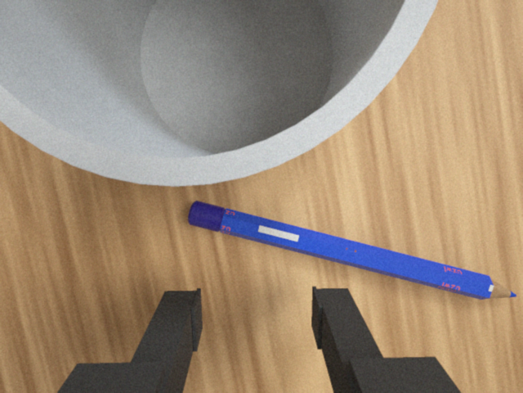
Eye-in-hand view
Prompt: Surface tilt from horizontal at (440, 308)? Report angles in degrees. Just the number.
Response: 0

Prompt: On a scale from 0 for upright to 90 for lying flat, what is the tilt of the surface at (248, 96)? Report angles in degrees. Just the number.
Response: 90

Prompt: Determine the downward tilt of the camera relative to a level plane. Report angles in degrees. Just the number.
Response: 83

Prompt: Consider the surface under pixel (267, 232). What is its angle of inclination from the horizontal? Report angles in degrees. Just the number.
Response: 0

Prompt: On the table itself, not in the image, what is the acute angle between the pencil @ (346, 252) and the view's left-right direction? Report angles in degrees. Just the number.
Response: 14

